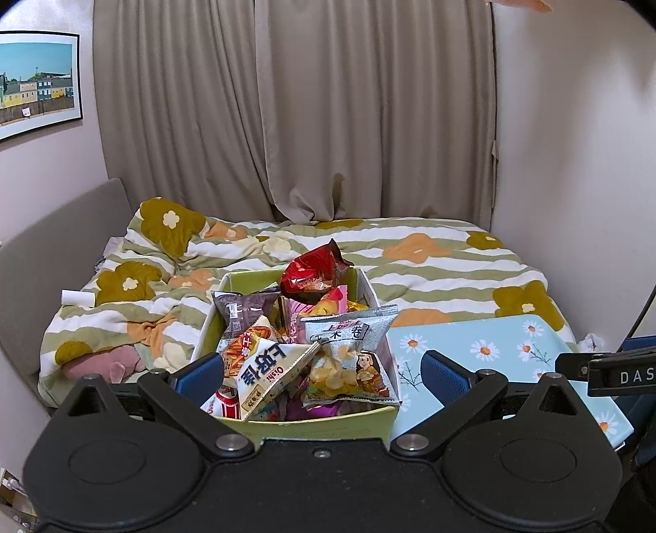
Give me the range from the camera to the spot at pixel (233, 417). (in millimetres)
324

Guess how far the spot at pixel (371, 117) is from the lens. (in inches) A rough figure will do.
53

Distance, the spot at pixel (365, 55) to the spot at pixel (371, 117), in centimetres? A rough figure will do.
34

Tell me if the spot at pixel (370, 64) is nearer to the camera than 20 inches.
No.

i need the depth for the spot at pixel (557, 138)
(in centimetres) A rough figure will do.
88

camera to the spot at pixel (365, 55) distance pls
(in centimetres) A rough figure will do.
116

